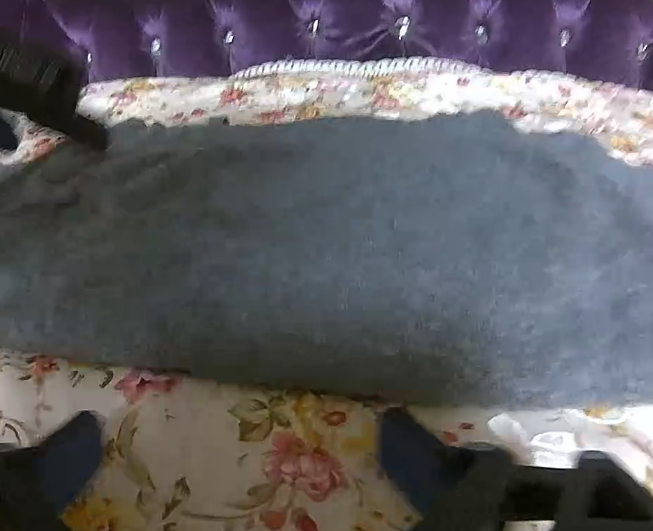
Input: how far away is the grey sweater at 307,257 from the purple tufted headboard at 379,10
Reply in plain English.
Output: About 0.386 m apart.
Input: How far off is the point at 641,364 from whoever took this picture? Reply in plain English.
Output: 0.170 m from the camera.
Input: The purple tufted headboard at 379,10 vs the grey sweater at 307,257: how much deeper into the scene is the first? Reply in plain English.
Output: The gap is 0.275 m.
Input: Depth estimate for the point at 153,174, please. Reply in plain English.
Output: Close to 0.291 m.
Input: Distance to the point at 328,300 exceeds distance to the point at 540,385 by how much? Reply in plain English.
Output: 0.041 m.
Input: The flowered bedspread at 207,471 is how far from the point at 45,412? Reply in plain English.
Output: Close to 0.068 m.
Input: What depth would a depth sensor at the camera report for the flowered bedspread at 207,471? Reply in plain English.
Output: I'd estimate 0.143 m.
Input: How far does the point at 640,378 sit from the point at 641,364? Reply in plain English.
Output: It's about 0.008 m.
